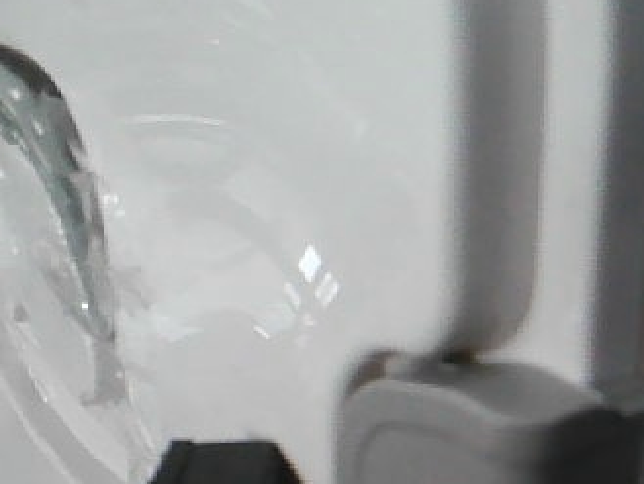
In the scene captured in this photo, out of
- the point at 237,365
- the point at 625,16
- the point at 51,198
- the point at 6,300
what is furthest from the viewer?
the point at 6,300

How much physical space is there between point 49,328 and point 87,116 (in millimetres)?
59

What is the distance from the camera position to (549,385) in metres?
0.083

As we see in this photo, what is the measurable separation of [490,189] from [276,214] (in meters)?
0.034

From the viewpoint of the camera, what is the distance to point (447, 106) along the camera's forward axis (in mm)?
83

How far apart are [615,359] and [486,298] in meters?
0.013

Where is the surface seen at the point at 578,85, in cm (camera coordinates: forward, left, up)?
(8.0, -2.2, 1.3)

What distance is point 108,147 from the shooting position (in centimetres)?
13.1

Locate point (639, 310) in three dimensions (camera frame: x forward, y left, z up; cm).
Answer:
(8.5, -2.9, -0.6)

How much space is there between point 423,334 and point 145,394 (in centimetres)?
6.6

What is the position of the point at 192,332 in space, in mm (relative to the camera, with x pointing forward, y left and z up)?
(121, 16, -11)

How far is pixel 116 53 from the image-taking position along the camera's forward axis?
122 mm

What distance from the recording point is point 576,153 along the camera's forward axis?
82 mm

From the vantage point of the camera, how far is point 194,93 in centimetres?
11.0

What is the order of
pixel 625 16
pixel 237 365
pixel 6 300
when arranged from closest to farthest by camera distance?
1. pixel 625 16
2. pixel 237 365
3. pixel 6 300

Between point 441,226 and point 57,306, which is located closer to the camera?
point 441,226

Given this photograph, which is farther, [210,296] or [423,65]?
[210,296]

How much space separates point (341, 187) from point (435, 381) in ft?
0.075

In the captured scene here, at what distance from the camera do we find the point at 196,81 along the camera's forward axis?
112 millimetres

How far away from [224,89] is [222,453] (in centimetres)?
4.2

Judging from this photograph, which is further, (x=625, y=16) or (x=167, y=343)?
(x=167, y=343)

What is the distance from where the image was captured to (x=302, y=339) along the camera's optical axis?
0.112m

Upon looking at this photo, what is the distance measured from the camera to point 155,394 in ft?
0.463
